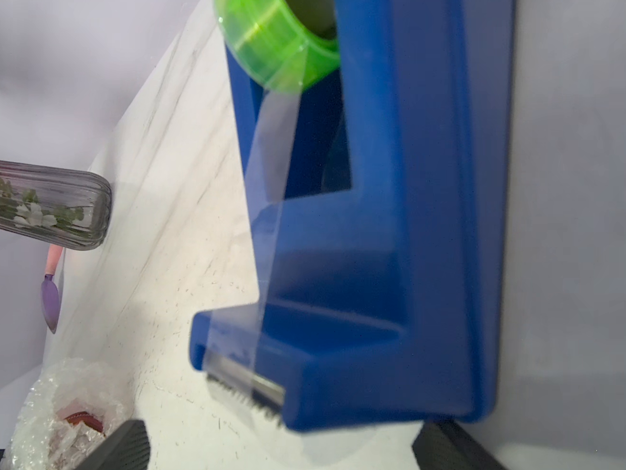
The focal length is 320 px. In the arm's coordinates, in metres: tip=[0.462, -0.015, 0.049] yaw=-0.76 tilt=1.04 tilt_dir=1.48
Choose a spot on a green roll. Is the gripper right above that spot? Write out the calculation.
Green roll: at (276, 12)
Where the gripper would land: (354, 421)
Offset right in the picture ≈ 0.036 m (measured in the arm's xy plane; from this camera angle, the point appears left of the landing spot)
Offset up in the picture ≈ 0.090 m
Picture right, in the arm's axes = (cos(yaw), sin(yaw)) = (cos(-0.76), sin(-0.76)) = (0.725, -0.689)
Picture up, in the arm's axes = (-sin(yaw), cos(yaw)) = (0.689, 0.725)
Move = offset right * picture right + offset up * picture up = 0.036 * (0.725, -0.689) + 0.090 * (0.689, 0.725) = (0.088, 0.040) m
Goal = tip + move = (0.462, -0.015) + (0.088, 0.040) = (0.550, 0.025) m
Length of the move = sqrt(0.088^2 + 0.040^2) = 0.097 m
Lined up (within 0.02 m)? 0.097 >= 0.02, so no
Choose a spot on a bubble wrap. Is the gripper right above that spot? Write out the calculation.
Bubble wrap: at (50, 444)
Where the gripper would land: (354, 421)
Offset right in the picture ≈ -0.248 m
Offset up in the picture ≈ -0.043 m
Picture right, in the arm's axes = (cos(yaw), sin(yaw)) = (cos(-0.76), sin(-0.76)) = (0.725, -0.689)
Picture up, in the arm's axes = (-sin(yaw), cos(yaw)) = (0.689, 0.725)
Move = offset right * picture right + offset up * picture up = -0.248 * (0.725, -0.689) + (-0.043) * (0.689, 0.725) = (-0.209, 0.140) m
Goal = tip + move = (0.462, -0.015) + (-0.209, 0.140) = (0.253, 0.125) m
Length of the move = sqrt((-0.209)^2 + 0.140^2) = 0.252 m
Lined up (within 0.02 m)? 0.252 >= 0.02, so no
